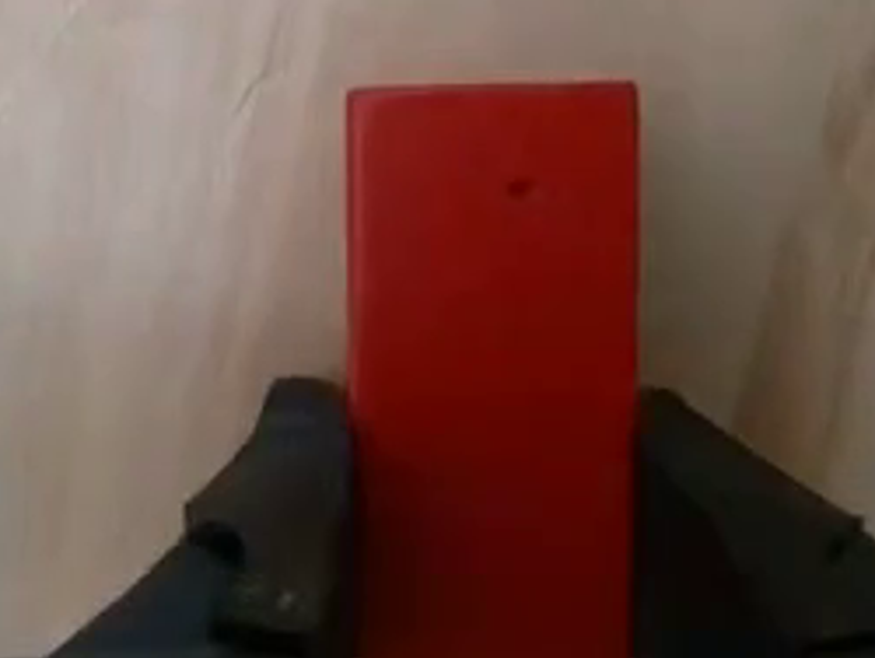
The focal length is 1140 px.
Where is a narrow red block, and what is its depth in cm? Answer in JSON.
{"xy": [495, 166], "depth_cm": 8.6}
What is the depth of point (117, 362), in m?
0.102
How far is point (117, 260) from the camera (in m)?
0.101
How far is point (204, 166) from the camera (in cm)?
10.0
